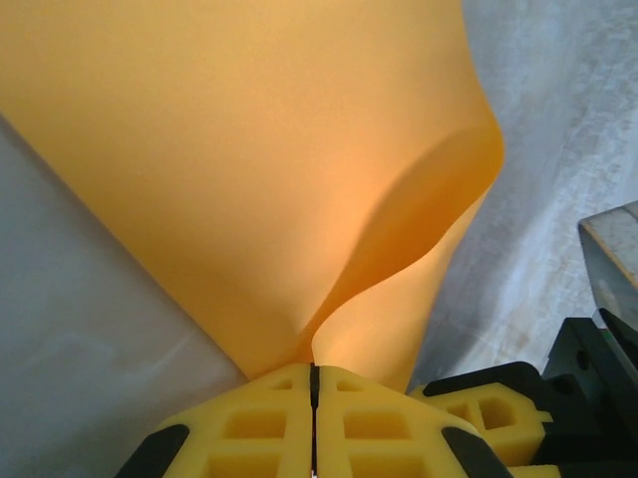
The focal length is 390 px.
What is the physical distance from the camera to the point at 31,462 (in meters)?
0.06

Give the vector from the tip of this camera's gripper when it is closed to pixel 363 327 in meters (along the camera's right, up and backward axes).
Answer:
(0.014, 0.010, -0.018)

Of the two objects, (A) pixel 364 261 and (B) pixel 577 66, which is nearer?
(A) pixel 364 261

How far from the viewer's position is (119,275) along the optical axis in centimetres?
6.3

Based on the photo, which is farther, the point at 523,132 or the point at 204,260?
the point at 523,132

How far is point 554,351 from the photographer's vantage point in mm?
150

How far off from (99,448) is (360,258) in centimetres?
6.9

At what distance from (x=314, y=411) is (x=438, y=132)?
84mm

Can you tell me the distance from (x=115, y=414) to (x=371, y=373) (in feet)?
0.25

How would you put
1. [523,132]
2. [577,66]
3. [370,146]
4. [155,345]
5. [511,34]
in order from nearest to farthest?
[155,345]
[370,146]
[511,34]
[523,132]
[577,66]

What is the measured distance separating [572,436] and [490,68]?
117 mm

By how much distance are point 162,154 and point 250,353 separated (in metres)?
0.05

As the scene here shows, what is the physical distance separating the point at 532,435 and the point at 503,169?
9.8 cm

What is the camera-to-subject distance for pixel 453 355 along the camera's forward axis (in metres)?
0.18

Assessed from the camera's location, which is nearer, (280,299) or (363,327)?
(280,299)

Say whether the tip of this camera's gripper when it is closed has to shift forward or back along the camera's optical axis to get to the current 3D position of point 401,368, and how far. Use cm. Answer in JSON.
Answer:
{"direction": "forward", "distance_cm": 4.2}

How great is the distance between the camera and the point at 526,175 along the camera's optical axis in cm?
17.9

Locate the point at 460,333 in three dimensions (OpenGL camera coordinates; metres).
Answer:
(0.066, -0.040, -0.174)

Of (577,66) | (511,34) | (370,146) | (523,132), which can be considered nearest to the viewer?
(370,146)

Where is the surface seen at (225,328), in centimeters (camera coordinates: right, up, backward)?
(-1.8, -1.7, -8.0)

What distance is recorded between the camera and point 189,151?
6.4 cm

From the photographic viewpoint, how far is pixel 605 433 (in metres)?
0.12

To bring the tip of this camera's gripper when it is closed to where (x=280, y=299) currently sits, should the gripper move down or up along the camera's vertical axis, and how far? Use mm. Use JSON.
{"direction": "up", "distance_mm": 22}

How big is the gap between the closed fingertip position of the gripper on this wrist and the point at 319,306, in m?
0.02

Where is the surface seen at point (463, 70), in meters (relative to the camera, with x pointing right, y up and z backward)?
(0.044, 0.051, -0.115)

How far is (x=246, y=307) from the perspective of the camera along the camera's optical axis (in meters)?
0.08

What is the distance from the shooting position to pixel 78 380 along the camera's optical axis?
63 mm
